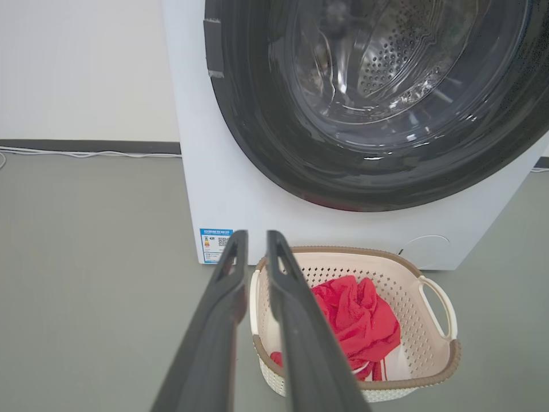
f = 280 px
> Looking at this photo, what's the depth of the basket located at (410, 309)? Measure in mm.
496 mm.
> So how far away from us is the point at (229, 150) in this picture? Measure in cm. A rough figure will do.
47 cm.
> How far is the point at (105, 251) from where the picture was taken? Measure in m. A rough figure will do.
0.69 m.
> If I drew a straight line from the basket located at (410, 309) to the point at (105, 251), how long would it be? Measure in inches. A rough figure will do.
28 in.
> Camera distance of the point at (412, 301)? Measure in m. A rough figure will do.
0.50 m.
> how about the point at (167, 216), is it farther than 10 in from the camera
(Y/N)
Y.
